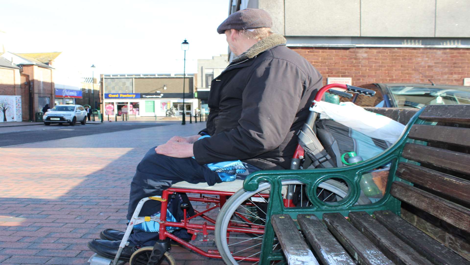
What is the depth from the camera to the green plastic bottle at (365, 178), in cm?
214.6
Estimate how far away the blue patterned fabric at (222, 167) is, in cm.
223.0
